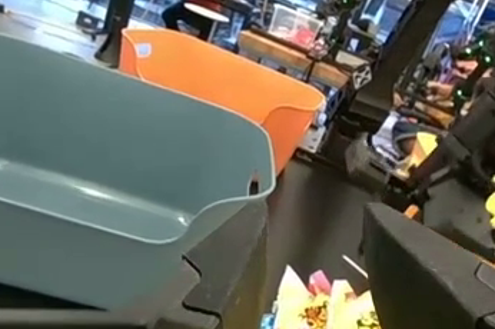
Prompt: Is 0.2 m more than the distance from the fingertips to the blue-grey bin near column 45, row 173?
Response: no

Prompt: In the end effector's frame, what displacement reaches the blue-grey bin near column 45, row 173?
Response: 0.222 m left, 0.115 m down and 0.294 m forward

